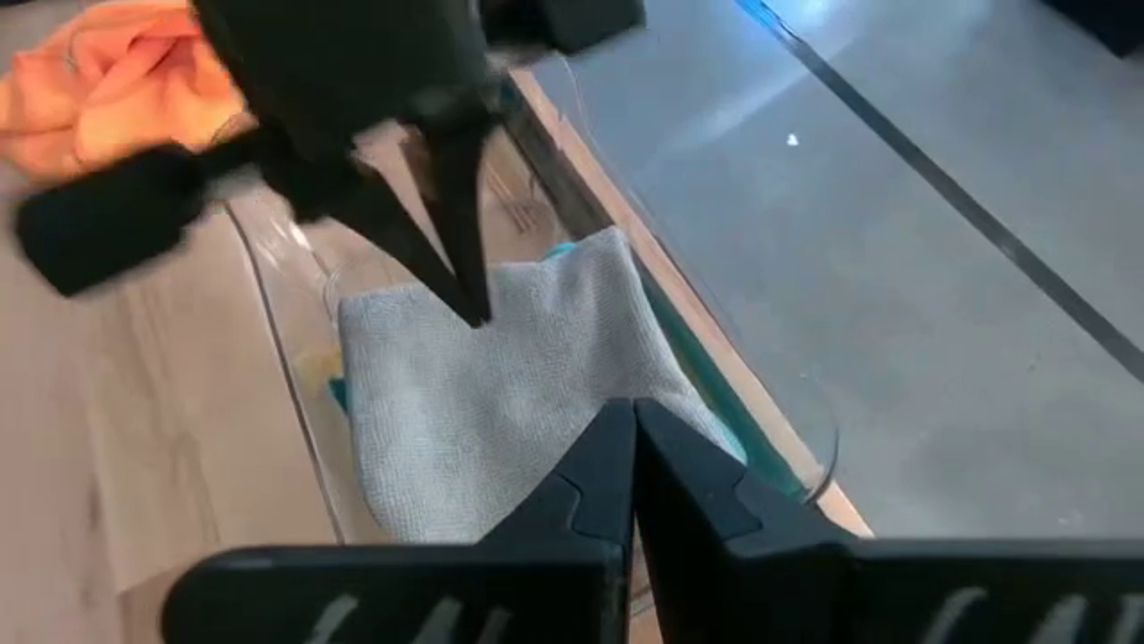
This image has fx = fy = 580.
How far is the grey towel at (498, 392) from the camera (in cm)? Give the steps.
Physical span ≈ 13.9 cm
Endpoints: (351, 436), (669, 343)
Span in pixels = sqrt((669 - 351)^2 + (436 - 343)^2) = 331 px
Distance from the camera = focal length * physical span / span in pixels = 580 * 13.9 / 331 = 24.4 cm
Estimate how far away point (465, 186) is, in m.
0.219
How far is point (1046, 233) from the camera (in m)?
1.555
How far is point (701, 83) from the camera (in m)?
1.764
